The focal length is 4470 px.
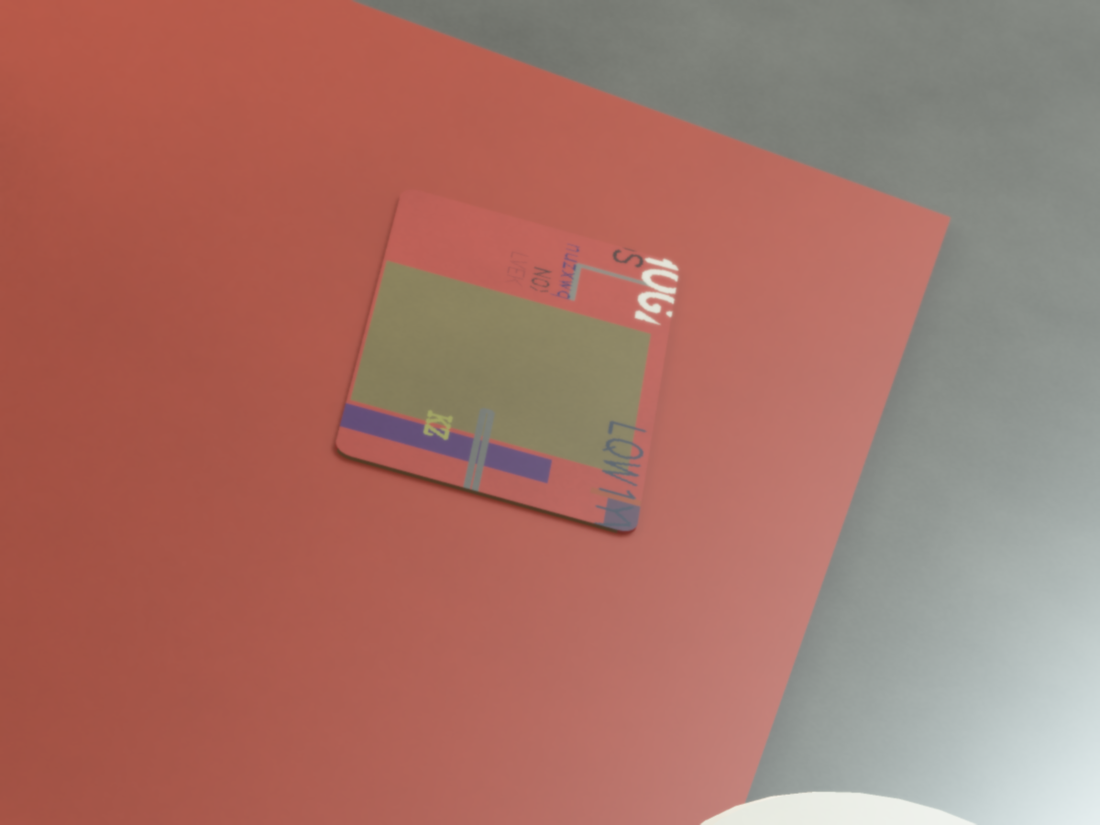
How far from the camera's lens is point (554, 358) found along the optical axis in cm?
80.6

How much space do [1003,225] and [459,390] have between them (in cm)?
14.7

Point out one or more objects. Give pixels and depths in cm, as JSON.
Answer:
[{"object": "card", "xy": [511, 362], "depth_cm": 80.1}]

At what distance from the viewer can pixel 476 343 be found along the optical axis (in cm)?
80.3

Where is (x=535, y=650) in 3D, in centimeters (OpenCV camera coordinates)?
(-0.2, 3.9, 74.0)

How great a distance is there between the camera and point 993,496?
812 mm

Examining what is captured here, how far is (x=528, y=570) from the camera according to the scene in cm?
75.6

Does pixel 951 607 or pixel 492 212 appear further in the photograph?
pixel 492 212

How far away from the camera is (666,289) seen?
0.832 metres

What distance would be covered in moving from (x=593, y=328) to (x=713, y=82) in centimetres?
10.3

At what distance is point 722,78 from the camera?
2.966ft

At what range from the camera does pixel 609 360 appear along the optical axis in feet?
2.656

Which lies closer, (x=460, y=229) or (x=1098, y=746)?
(x=1098, y=746)

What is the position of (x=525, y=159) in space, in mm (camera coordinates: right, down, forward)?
(-5, -48, 857)

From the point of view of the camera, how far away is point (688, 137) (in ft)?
2.881

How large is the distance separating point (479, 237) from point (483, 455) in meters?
0.066

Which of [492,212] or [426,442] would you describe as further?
[492,212]

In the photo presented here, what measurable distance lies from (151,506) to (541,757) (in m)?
0.080
